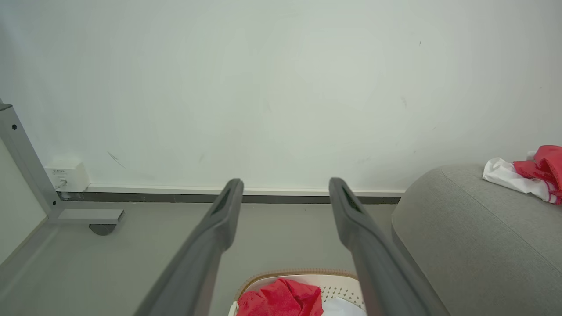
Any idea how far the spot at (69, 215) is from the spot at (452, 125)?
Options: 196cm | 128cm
128cm
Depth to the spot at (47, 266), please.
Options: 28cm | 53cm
53cm
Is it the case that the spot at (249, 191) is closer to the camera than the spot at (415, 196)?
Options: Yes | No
No
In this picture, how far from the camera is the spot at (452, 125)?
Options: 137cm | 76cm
76cm
